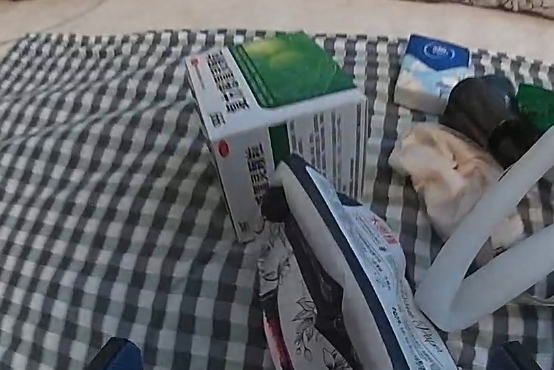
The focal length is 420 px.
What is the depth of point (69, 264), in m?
0.230
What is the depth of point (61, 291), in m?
0.219
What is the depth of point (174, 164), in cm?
27.4
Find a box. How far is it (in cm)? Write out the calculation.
Pixel: (270, 99)
Endpoints: (211, 150), (365, 100)
Span in pixels = √((365 - 211)² + (150 - 100)²) = 162 px
True span ≈ 7.5 cm
Depth = focal length · true span / span in pixels = 420 · 7.5 / 162 = 19.4 cm
